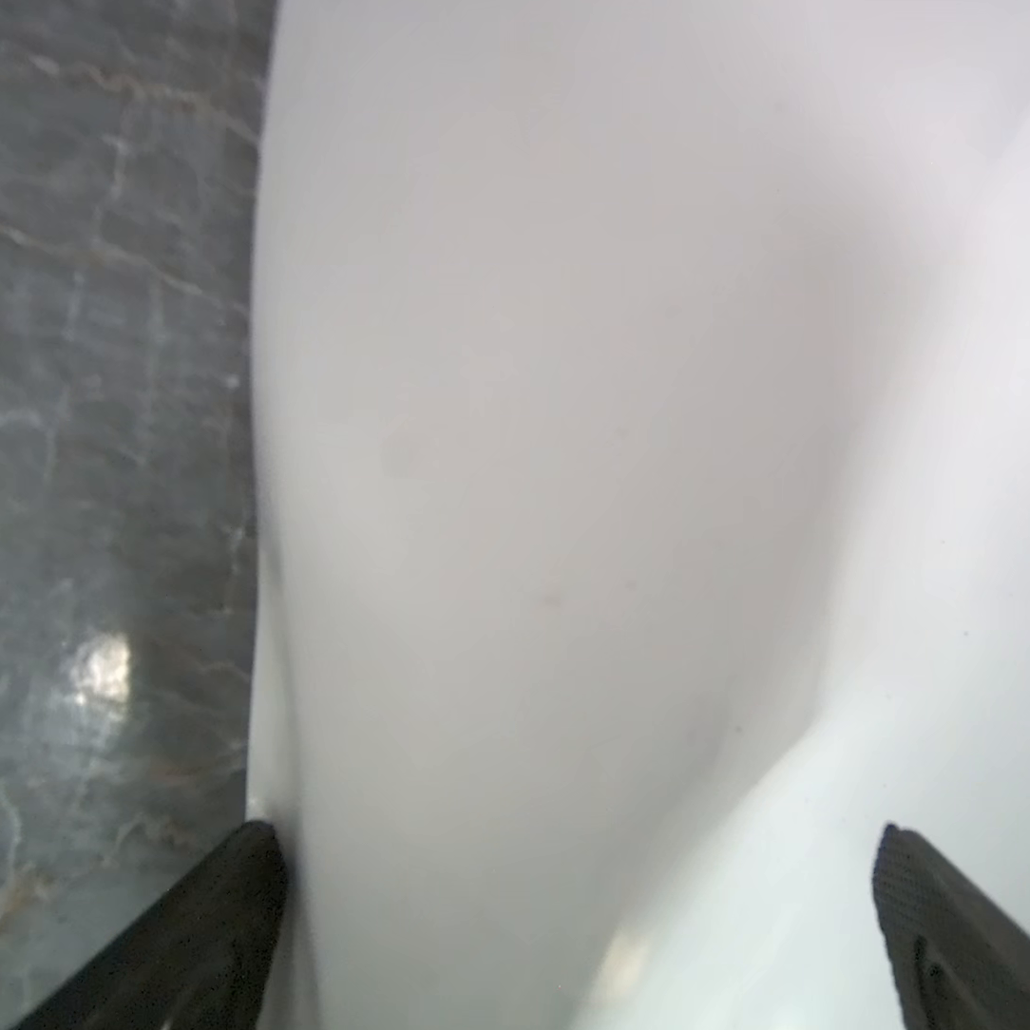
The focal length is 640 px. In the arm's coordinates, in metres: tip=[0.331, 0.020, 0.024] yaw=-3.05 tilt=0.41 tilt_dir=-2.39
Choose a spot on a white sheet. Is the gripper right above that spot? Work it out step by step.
White sheet: at (639, 411)
Where the gripper would land: (544, 789)
Error right in the image ≈ 0.017 m
Error up in the image ≈ 0.060 m
Image right, in the arm's axes = (cos(yaw), sin(yaw)) = (cos(-3.05), sin(-3.05)) = (-0.996, -0.091)
Image up, in the arm's axes = (-sin(yaw), cos(yaw)) = (0.091, -0.996)
Move = error right * image right + error up * image up = 0.017 * (-0.996, -0.091) + 0.060 * (0.091, -0.996) = (-0.011, -0.061) m
Goal = tip + move = (0.331, 0.020) + (-0.011, -0.061) = (0.320, -0.041) m
Length of the move = sqrt((-0.011)^2 + (-0.061)^2) = 0.062 m
Lined up (within 0.02 m)? 0.062 >= 0.02, so no
